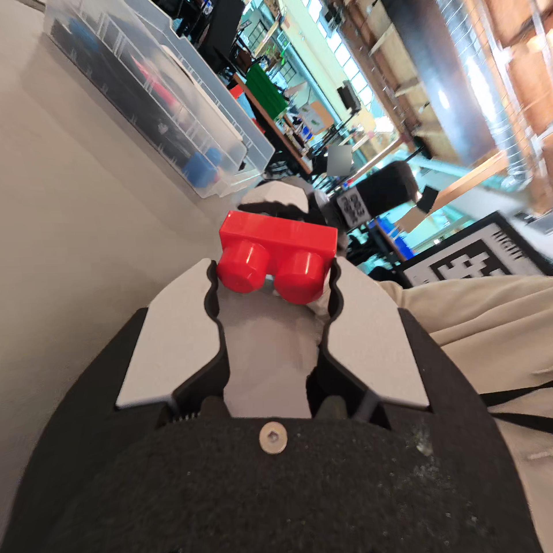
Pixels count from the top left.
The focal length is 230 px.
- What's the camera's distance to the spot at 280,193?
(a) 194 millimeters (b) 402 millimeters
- (a) 194 millimeters
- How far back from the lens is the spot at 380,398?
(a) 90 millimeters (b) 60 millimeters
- (b) 60 millimeters
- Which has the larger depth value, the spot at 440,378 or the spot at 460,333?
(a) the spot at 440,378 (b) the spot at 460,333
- (b) the spot at 460,333
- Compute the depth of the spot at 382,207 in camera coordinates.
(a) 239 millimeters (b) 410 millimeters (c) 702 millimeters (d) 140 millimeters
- (a) 239 millimeters
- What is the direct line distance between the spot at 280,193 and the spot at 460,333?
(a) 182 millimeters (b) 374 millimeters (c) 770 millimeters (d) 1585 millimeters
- (b) 374 millimeters
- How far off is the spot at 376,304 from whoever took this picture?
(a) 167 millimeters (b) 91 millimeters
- (b) 91 millimeters
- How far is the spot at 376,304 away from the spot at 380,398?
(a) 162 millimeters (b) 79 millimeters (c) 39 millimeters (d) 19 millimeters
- (c) 39 millimeters
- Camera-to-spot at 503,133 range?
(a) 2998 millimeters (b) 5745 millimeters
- (a) 2998 millimeters
